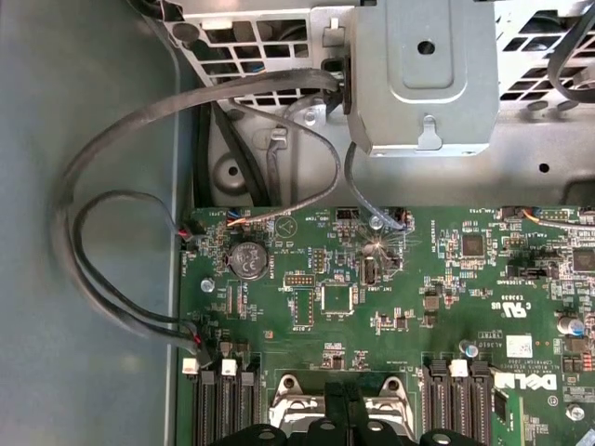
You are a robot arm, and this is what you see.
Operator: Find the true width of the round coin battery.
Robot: About 2.2 cm
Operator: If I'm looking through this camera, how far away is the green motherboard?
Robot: About 20.1 cm
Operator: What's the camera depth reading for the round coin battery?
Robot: About 20.2 cm
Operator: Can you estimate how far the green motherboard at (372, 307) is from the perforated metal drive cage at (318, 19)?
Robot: About 14.1 cm
